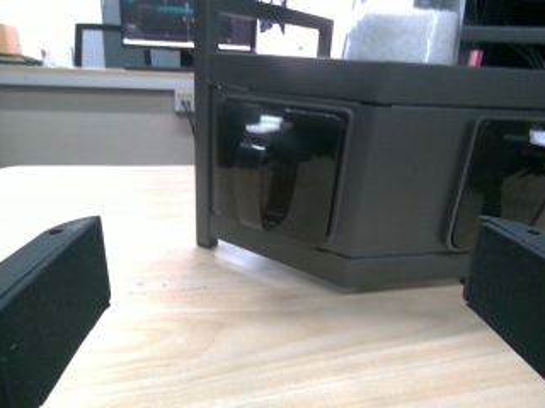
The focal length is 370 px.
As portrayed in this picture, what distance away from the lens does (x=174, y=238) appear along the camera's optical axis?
0.289 meters

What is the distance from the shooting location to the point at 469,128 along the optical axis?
0.679 ft

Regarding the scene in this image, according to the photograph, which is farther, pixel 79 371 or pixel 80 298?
pixel 79 371

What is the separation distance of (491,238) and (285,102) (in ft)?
0.472

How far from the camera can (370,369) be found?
0.174m

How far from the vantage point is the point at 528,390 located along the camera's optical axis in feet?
0.565

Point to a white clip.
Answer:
[266,124]

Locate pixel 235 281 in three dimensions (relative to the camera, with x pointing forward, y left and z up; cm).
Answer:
(23.7, 2.4, -5.0)

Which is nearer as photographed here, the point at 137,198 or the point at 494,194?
the point at 494,194

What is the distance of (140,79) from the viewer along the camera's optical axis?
1424 millimetres

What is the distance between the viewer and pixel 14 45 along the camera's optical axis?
296.6 cm

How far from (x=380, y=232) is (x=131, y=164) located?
4.892 ft

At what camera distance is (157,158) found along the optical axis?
5.132ft

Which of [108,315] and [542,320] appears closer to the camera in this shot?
[542,320]

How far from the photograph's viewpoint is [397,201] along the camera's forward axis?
20.8 cm

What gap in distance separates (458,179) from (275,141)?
0.355 ft

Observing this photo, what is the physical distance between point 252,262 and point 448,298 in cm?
12.8

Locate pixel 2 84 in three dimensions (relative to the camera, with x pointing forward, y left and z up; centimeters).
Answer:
(126.9, 97.5, 43.4)
